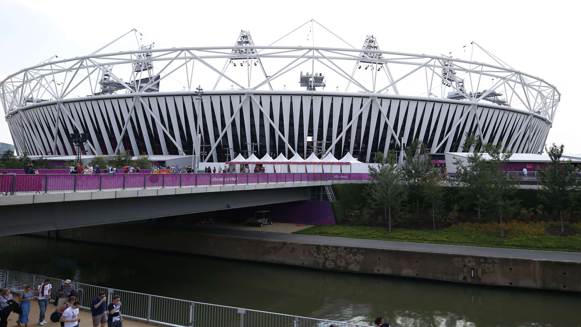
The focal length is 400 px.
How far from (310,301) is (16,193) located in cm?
1146

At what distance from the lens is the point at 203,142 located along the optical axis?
50938 millimetres

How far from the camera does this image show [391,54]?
47.6m

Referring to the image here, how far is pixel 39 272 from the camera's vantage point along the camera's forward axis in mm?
20906

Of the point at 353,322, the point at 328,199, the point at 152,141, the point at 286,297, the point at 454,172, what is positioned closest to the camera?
the point at 353,322

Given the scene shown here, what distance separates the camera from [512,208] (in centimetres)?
2377

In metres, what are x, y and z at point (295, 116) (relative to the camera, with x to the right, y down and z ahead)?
(0.65, -5.81, 48.78)

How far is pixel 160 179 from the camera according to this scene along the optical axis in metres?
16.7

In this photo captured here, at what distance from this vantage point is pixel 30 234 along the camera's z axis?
3145 cm

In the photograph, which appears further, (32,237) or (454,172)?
(454,172)

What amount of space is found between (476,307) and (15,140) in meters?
86.5

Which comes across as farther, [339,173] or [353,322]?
[339,173]

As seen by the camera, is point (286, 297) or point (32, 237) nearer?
point (286, 297)

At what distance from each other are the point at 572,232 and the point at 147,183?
23586 mm

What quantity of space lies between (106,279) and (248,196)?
875 centimetres

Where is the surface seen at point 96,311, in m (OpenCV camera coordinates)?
(-4.75, 3.64, 9.70)

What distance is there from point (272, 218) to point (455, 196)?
44.4ft

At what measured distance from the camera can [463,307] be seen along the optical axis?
1622 cm

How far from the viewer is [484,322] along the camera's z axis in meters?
14.7

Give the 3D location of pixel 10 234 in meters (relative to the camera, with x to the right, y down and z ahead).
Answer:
(-8.27, 2.09, 11.67)

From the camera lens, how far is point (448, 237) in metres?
23.7

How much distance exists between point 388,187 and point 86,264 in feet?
64.9

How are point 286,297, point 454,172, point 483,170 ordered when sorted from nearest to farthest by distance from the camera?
point 286,297 → point 483,170 → point 454,172
